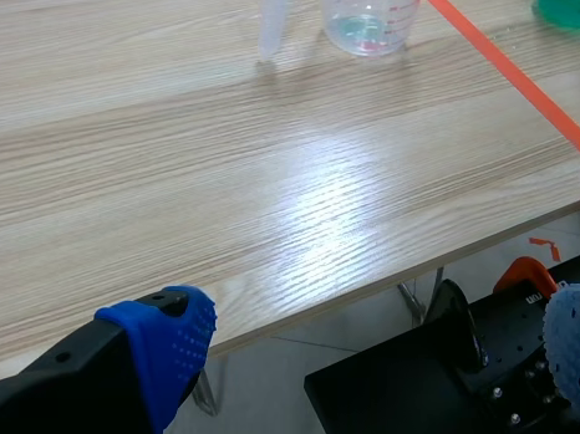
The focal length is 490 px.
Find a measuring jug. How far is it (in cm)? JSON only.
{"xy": [369, 14], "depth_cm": 37.7}
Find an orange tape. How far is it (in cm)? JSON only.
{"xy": [551, 111], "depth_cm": 39.8}
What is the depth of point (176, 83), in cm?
36.7
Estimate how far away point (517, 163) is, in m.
0.361
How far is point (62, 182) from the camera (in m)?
0.308
